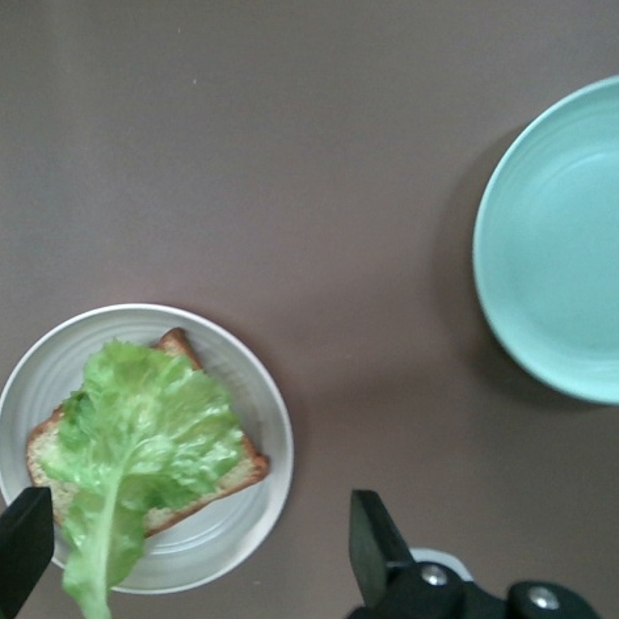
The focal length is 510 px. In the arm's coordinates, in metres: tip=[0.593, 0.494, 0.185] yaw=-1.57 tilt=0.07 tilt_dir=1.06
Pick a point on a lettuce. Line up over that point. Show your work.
Lettuce: at (151, 433)
Where the gripper would land: (238, 384)
Error right in the image ≈ -0.052 m
Error up in the image ≈ -0.024 m
Image right, in the arm's axes = (cos(yaw), sin(yaw)) = (cos(-1.57), sin(-1.57)) = (0.001, -1.000)
Image up, in the arm's axes = (-sin(yaw), cos(yaw)) = (1.000, 0.001)
Move = error right * image right + error up * image up = -0.052 * (0.001, -1.000) + (-0.024) * (1.000, 0.001) = (-0.024, 0.052) m
Goal = tip + move = (0.593, 0.494) + (-0.024, 0.052) = (0.569, 0.546) m
Length of the move = sqrt((-0.024)^2 + 0.052^2) = 0.057 m
Lined up before the move (within 0.02 m)? 0.057 >= 0.02, so no
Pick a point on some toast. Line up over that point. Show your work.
Toast: at (251, 471)
Where the gripper would land: (238, 384)
Error right in the image ≈ 0.008 m
Error up in the image ≈ -0.056 m
Image right, in the arm's axes = (cos(yaw), sin(yaw)) = (cos(-1.57), sin(-1.57)) = (0.001, -1.000)
Image up, in the arm's axes = (-sin(yaw), cos(yaw)) = (1.000, 0.001)
Move = error right * image right + error up * image up = 0.008 * (0.001, -1.000) + (-0.056) * (1.000, 0.001) = (-0.056, -0.008) m
Goal = tip + move = (0.593, 0.494) + (-0.056, -0.008) = (0.537, 0.486) m
Length of the move = sqrt((-0.056)^2 + (-0.008)^2) = 0.057 m
Lined up before the move (within 0.02 m)? 0.057 >= 0.02, so no
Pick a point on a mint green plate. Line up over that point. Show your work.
Mint green plate: at (565, 235)
Where the gripper would land: (238, 384)
Error right in the image ≈ 0.213 m
Error up in the image ≈ 0.096 m
Image right, in the arm's axes = (cos(yaw), sin(yaw)) = (cos(-1.57), sin(-1.57)) = (0.001, -1.000)
Image up, in the arm's axes = (-sin(yaw), cos(yaw)) = (1.000, 0.001)
Move = error right * image right + error up * image up = 0.213 * (0.001, -1.000) + 0.096 * (1.000, 0.001) = (0.096, -0.213) m
Goal = tip + move = (0.593, 0.494) + (0.096, -0.213) = (0.689, 0.281) m
Length of the move = sqrt(0.096^2 + (-0.213)^2) = 0.234 m
Lined up before the move (within 0.02 m)? 0.234 >= 0.02, so no
